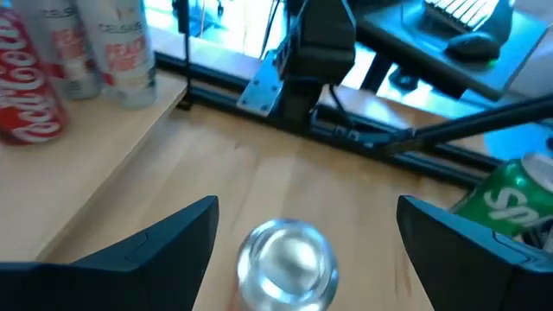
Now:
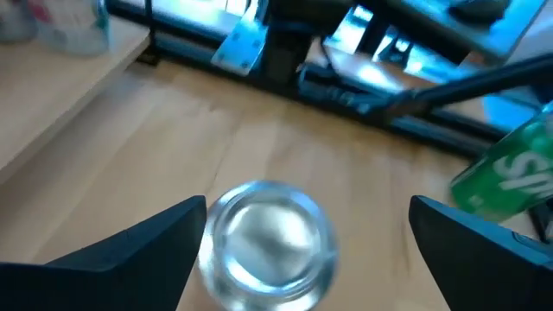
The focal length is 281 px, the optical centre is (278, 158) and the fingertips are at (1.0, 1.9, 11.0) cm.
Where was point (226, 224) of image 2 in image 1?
[259, 251]
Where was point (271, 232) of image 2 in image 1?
[291, 258]
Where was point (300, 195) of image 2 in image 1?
[311, 230]
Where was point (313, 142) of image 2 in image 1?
[324, 174]
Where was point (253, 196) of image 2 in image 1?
[278, 231]
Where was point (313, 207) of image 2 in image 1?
[321, 239]
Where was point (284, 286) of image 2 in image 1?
[300, 295]
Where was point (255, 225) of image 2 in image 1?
[279, 252]
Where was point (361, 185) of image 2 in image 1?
[366, 213]
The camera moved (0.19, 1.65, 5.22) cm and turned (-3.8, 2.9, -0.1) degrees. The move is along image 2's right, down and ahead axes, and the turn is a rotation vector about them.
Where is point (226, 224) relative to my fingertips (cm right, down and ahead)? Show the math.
Match in image 1: (259, 251)
Lens distortion: small
Without the rotation = (259, 251) rotated by (3.8, -2.9, 0.1) degrees = (245, 231)
Shift in x = 245 - 226 = 19 px
Pixels from centre = 245 - 278 = -33 px
Depth = (focal length · move right - pixels from centre · move ahead) / shift = (281 · 0.19 - (-33) · 5.22) / 19 = (53.39 - (-172.26)) / 19 = 225.65 / 19 = 11.9 cm
Right of the camera = (x - centre x) · depth / focal length = (226 - 278) · 11.9 / 281 = -2.2 cm
Down from the camera = (y - centre y) · depth / focal length = (224 - 158) · 11.9 / 281 = 2.8 cm
Offset = (right, down, depth) - fingertips = (-2.2, 2.8, 11.9) - (1.0, 1.9, 11.0) = (-3.2, 0.9, 0.9) cm
Between the fingers? maybe
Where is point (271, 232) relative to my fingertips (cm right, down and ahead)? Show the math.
Match in image 1: (291, 258)
Lens distortion: small
Without the rotation = (291, 258) rotated by (3.8, -2.9, 0.1) degrees = (276, 237)
Shift in x = 276 - 271 = 5 px, too small to triangulate
Estimated depth ≈ 12.3 cm
Right of the camera = (x - centre x) · depth / focal length = (271 - 278) · 12.3 / 281 = -0.3 cm
Down from the camera = (y - centre y) · depth / focal length = (232 - 158) · 12.3 / 281 = 3.2 cm
Offset = (right, down, depth) - fingertips = (-0.3, 3.2, 12.3) - (1.0, 1.9, 11.0) = (-1.3, 1.3, 1.3) cm
Between the fingers? maybe
